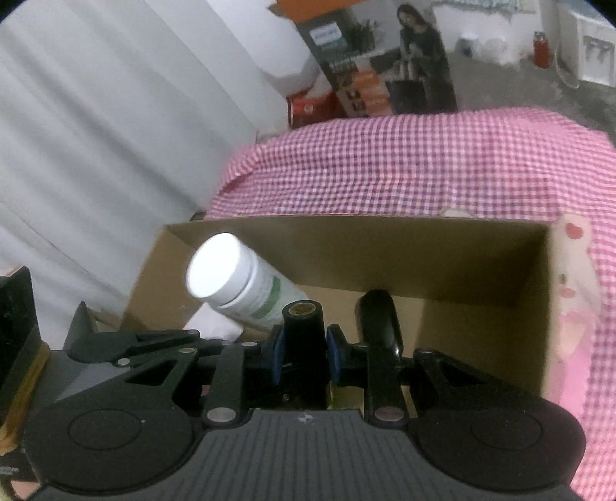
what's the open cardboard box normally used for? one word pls Storage
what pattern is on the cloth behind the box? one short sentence It has a pink and white checked pattern.
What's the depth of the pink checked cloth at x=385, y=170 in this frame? 28 cm.
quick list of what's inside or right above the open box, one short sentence There's a white bottle, a black rounded object, and a dark cylinder between the gripper's jaws.
